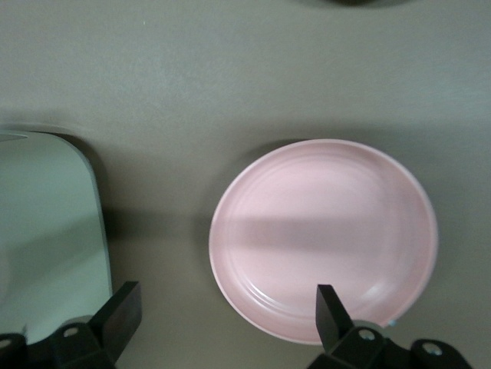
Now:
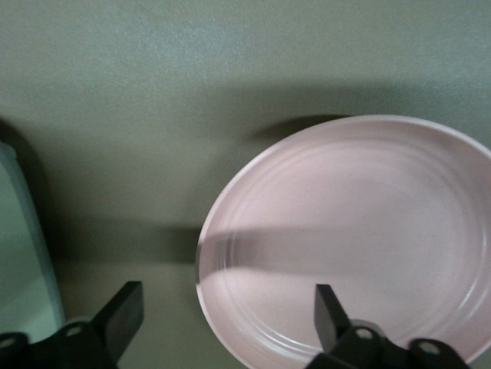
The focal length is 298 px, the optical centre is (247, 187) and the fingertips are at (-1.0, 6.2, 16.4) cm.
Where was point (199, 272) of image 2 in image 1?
[211, 248]
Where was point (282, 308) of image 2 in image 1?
[269, 276]
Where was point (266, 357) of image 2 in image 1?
[256, 311]
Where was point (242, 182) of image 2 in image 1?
[241, 183]
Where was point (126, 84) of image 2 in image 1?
[167, 118]
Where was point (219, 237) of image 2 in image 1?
[225, 222]
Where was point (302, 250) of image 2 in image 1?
[283, 232]
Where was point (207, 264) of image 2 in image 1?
[217, 242]
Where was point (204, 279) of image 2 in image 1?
[215, 253]
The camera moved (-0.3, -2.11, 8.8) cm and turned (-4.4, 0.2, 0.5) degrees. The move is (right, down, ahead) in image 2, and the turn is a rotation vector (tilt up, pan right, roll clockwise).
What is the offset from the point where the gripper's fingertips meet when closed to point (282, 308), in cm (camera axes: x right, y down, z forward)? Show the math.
Match in image 1: (269, 276)
Lens distortion: small
Without the rotation = (269, 276) rotated by (4.4, -0.2, -0.5) degrees = (268, 251)
Parallax in y = 251 - 308 = -57 px
Pixels from centre = 251 - 187 = 64 px
Depth = (focal length · move down - pixels from centre · move ahead) / parallax = (298 · (-2.11) - 64 · 8.8) / (-57) = (-628.78 - 563.2) / (-57) = -1191.98 / (-57) = 20.9 cm
Right of the camera = (x - centre x) · depth / focal length = (282 - 247) · 20.9 / 298 = 2.5 cm
Down from the camera = (y - centre y) · depth / focal length = (308 - 187) · 20.9 / 298 = 8.5 cm
From the fingertips = (right, down, depth) - fingertips = (2.5, 8.5, 20.9) - (-1.0, 6.2, 16.4) = (3.5, 2.3, 4.5) cm
Between the fingers? no
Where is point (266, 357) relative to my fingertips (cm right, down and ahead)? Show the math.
Match in image 1: (256, 311)
Lens distortion: small
Without the rotation = (256, 311) rotated by (4.4, -0.2, -0.5) degrees = (256, 285)
Parallax in y = 285 - 357 = -72 px
Pixels from centre = 285 - 187 = 98 px
Depth = (focal length · move down - pixels from centre · move ahead) / parallax = (298 · (-2.11) - 98 · 8.8) / (-72) = (-628.78 - 862.4) / (-72) = -1491.18 / (-72) = 20.7 cm
Right of the camera = (x - centre x) · depth / focal length = (266 - 247) · 20.7 / 298 = 1.3 cm
Down from the camera = (y - centre y) · depth / focal length = (357 - 187) · 20.7 / 298 = 11.8 cm
From the fingertips = (right, down, depth) - fingertips = (1.3, 11.8, 20.7) - (-1.0, 6.2, 16.4) = (2.3, 5.6, 4.3) cm
Between the fingers? no
